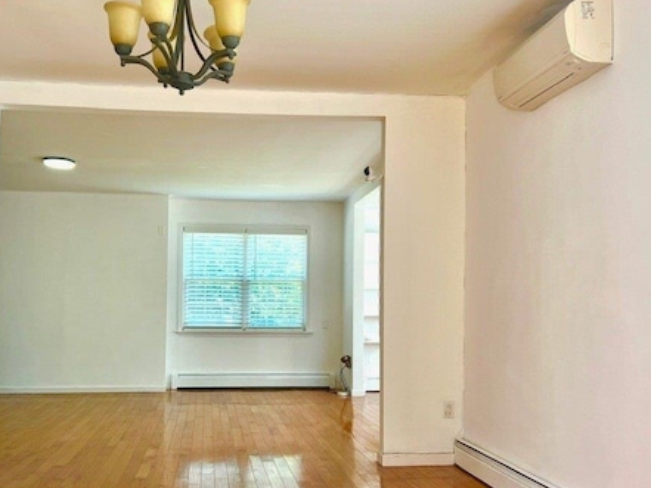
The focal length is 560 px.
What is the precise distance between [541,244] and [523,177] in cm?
42

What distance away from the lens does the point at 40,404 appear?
18.8ft

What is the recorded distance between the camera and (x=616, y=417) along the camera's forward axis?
2.37 meters

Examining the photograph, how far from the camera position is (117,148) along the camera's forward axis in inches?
193

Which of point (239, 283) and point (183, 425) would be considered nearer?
point (183, 425)

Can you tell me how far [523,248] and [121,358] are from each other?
5259 millimetres

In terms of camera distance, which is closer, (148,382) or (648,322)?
(648,322)

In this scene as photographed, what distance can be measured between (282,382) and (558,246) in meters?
5.12

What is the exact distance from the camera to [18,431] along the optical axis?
4.45 m

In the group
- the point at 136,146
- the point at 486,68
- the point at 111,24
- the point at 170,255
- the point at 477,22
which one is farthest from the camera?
the point at 170,255

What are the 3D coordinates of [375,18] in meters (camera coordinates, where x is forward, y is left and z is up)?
(2.89, -0.24, 1.11)

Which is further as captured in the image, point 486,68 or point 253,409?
point 253,409

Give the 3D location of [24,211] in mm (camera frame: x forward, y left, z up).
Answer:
(6681, 3733, 404)

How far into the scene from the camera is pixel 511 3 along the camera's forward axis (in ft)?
9.21

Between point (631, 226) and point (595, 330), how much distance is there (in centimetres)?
48

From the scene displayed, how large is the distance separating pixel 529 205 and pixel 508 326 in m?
0.69

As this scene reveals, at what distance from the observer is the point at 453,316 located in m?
3.87

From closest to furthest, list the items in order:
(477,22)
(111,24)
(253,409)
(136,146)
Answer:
(111,24), (477,22), (136,146), (253,409)

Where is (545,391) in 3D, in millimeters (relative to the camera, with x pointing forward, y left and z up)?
(2885, -1101, -750)

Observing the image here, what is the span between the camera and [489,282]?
11.6 feet

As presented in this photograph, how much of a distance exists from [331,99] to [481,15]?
1221 millimetres

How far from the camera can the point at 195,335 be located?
7.20m

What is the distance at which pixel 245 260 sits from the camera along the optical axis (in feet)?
24.4
